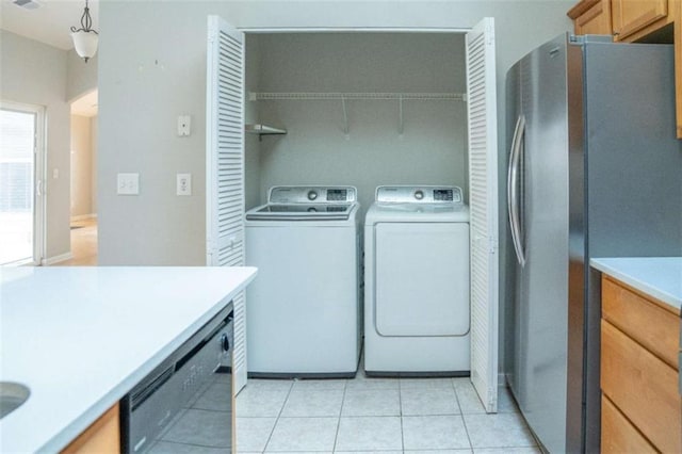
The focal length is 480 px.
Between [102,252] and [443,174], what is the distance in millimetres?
2368

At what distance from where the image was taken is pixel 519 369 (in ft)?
7.71

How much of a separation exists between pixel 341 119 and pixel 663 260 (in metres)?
2.40

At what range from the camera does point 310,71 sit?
12.0ft

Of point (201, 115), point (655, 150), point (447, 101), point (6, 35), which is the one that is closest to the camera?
point (655, 150)

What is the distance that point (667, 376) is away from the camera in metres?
1.31

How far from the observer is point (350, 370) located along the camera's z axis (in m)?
2.87

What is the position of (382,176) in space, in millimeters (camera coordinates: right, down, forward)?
(310, -382, 3650)

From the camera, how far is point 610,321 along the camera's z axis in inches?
65.6

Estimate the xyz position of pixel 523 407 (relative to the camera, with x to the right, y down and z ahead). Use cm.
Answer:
(86, 85, 227)

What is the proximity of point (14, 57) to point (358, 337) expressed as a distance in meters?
5.56

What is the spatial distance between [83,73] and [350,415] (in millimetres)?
6243

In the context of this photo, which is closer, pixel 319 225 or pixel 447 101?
pixel 319 225

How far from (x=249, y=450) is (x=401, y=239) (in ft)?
4.46

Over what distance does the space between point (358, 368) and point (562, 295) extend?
155 centimetres

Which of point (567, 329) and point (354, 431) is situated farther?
point (354, 431)

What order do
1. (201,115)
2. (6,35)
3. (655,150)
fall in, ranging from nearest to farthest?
(655,150) → (201,115) → (6,35)

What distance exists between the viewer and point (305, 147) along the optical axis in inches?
144

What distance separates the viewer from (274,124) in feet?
11.9

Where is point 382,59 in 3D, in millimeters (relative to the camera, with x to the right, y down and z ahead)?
(308, -1258, 3623)

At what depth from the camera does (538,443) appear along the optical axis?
84.9 inches

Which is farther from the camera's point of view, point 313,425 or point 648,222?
point 313,425

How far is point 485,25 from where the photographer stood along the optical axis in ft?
7.72
